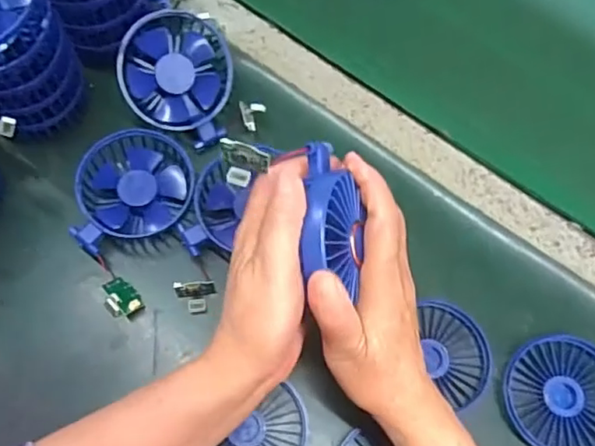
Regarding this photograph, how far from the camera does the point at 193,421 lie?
1.020ft

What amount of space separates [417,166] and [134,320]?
10.28 inches

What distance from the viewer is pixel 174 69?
476 millimetres

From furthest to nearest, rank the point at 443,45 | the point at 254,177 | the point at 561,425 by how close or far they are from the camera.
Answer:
the point at 443,45
the point at 561,425
the point at 254,177

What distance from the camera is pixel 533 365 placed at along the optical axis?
0.435 metres

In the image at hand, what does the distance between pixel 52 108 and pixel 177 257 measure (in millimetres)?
147

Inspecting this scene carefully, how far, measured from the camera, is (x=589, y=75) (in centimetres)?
56.1

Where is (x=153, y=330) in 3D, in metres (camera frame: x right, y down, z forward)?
(-0.112, 0.084, 0.429)

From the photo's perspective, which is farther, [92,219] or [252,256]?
[92,219]

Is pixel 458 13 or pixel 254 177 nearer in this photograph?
pixel 254 177

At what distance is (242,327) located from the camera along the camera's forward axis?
0.306 meters

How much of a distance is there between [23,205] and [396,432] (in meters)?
0.332

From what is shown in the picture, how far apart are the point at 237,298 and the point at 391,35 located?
376mm

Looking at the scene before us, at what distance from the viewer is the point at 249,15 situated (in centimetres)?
53.4

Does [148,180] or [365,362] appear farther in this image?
[148,180]

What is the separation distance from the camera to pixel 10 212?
45.1cm

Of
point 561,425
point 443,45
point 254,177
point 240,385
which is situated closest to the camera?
point 240,385

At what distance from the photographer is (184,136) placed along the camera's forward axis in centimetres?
48.7

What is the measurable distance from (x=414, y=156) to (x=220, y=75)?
17.4 cm

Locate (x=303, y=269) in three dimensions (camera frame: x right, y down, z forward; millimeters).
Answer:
(2, 27, 318)

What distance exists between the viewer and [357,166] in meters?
0.350

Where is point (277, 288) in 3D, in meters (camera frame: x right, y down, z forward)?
(-0.012, 0.036, 0.302)

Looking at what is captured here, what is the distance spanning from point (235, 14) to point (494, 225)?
0.286m
